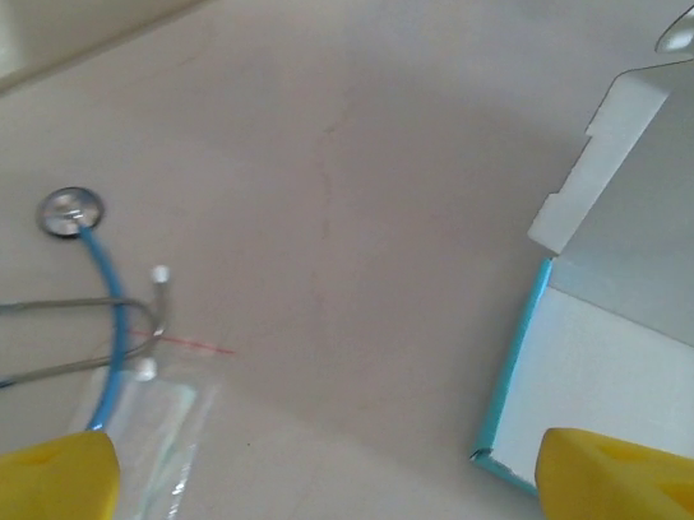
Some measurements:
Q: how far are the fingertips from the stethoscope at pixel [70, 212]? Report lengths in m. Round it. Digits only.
0.35
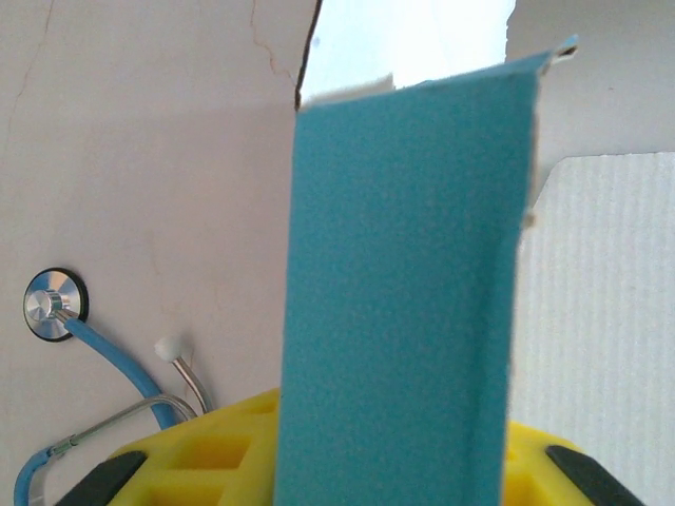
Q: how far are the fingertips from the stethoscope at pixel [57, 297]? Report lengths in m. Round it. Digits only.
0.23
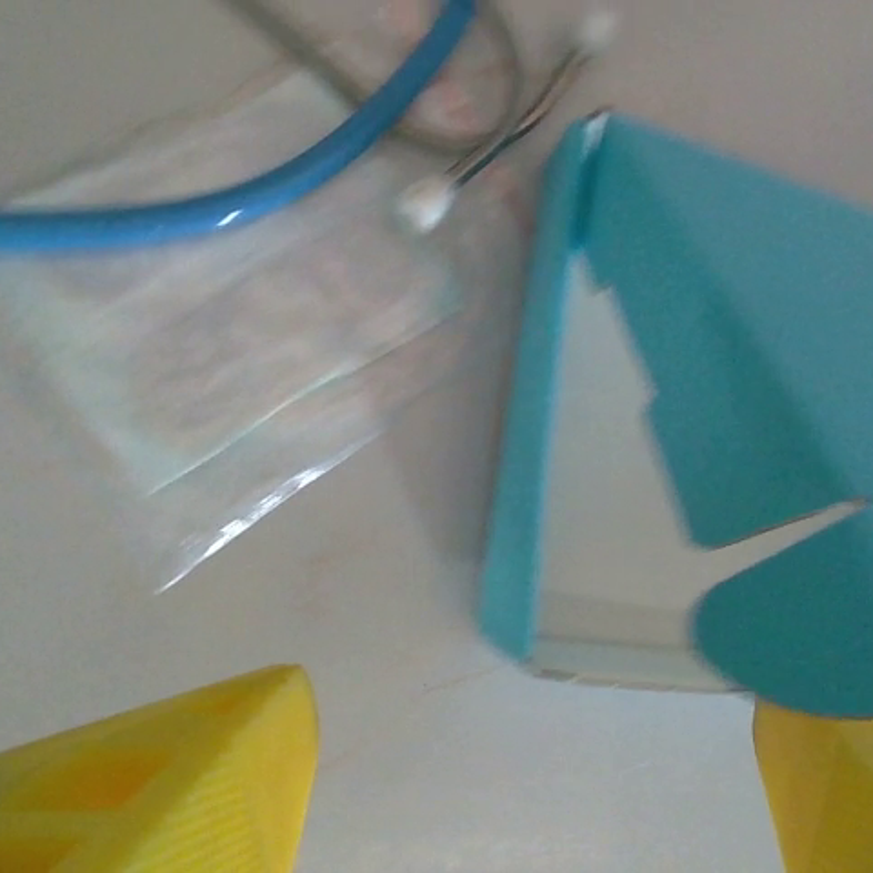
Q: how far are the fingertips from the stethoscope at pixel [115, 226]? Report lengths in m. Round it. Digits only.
0.13
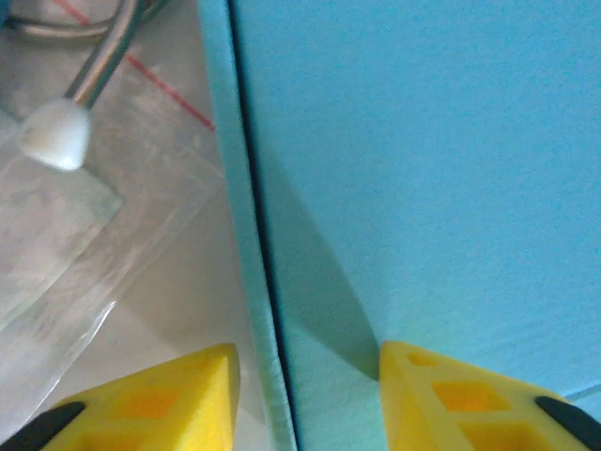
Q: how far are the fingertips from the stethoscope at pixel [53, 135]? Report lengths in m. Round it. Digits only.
0.07
